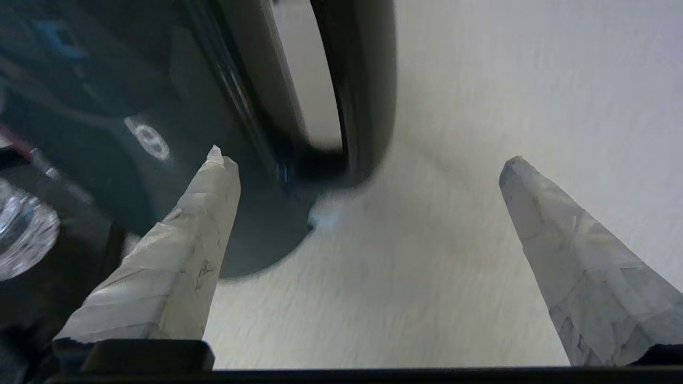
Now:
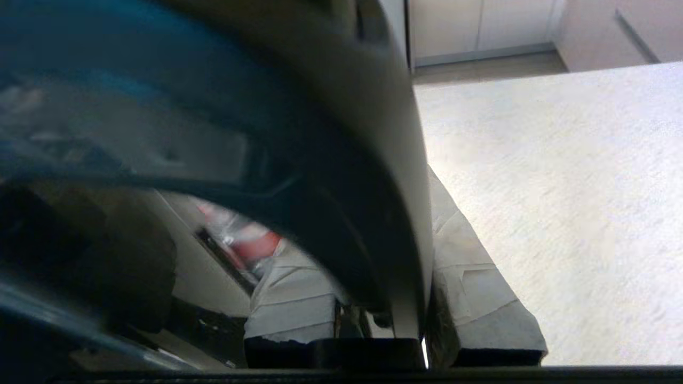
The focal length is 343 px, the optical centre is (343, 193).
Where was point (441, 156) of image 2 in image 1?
hidden
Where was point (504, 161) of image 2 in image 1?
hidden
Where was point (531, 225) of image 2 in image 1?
hidden
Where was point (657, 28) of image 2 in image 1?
out of view
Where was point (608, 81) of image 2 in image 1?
out of view
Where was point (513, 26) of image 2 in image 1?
out of view
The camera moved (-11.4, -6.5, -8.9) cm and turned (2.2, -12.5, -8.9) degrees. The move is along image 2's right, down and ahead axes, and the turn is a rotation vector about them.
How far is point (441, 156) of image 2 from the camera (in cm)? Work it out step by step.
In image 1: hidden, so can't triangulate
Depth by eye ~ 45.0 cm
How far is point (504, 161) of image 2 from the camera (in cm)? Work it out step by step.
In image 1: hidden, so can't triangulate
Depth by eye ~ 42.8 cm
